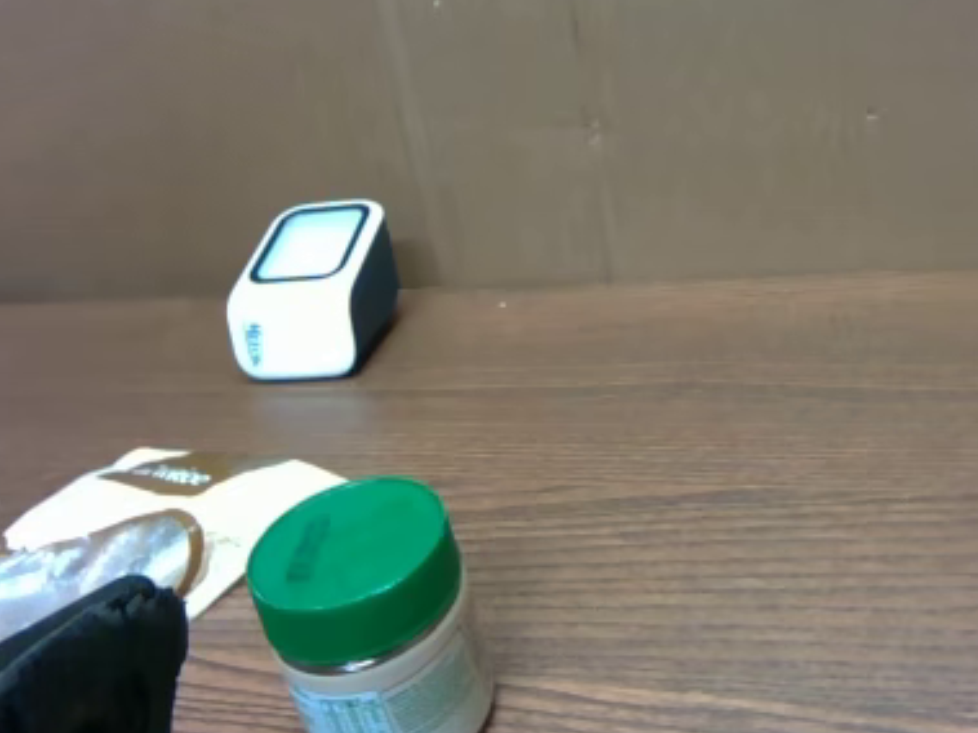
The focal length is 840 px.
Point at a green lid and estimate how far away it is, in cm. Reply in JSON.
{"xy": [352, 566], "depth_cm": 26.3}
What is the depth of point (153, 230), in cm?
75.7
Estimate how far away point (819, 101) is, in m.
0.568
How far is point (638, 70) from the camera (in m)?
0.587
